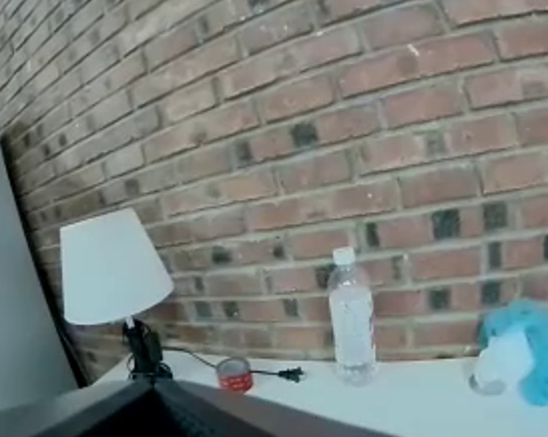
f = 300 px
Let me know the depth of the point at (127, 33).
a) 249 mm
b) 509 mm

b

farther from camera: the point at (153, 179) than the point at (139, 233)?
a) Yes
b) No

a

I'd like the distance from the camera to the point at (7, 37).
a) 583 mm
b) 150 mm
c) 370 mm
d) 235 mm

a

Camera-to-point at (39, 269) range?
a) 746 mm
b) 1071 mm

a

